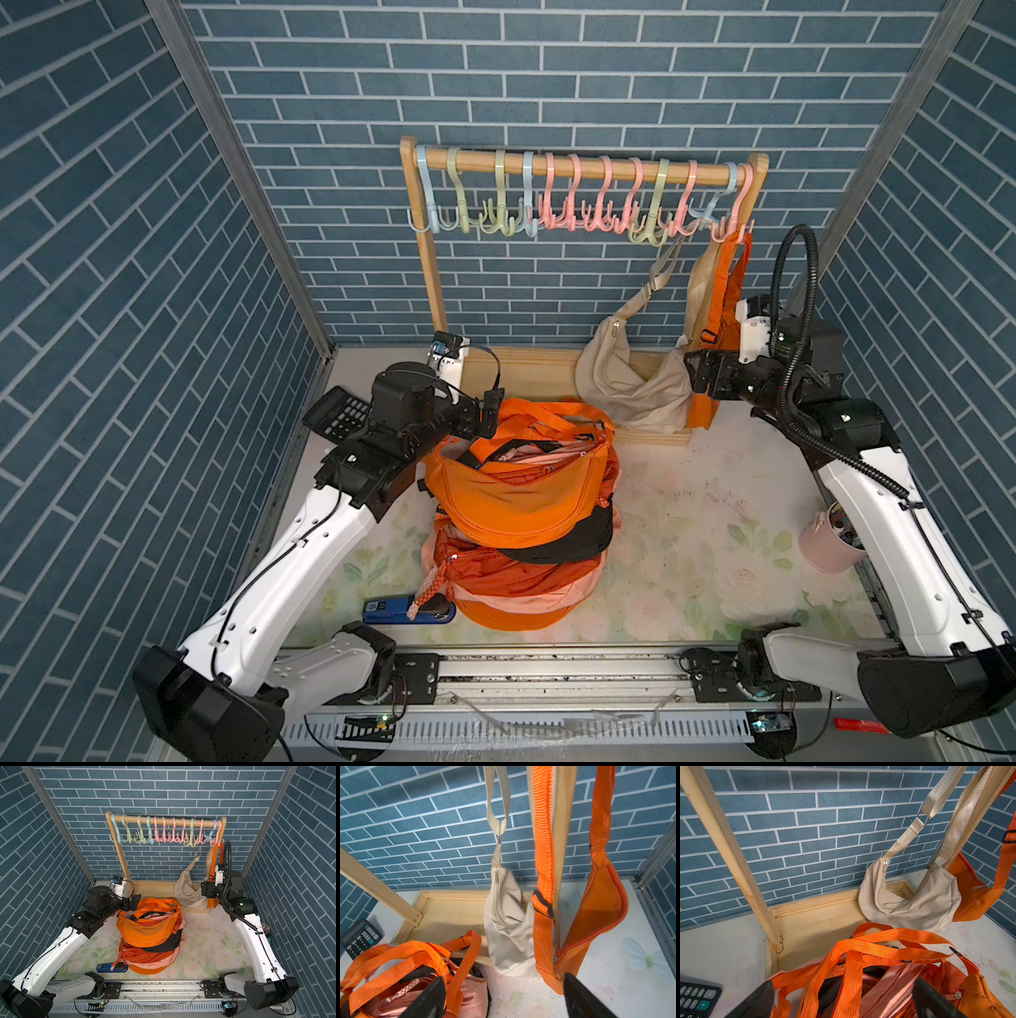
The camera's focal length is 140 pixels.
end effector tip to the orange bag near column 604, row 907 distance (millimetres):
299
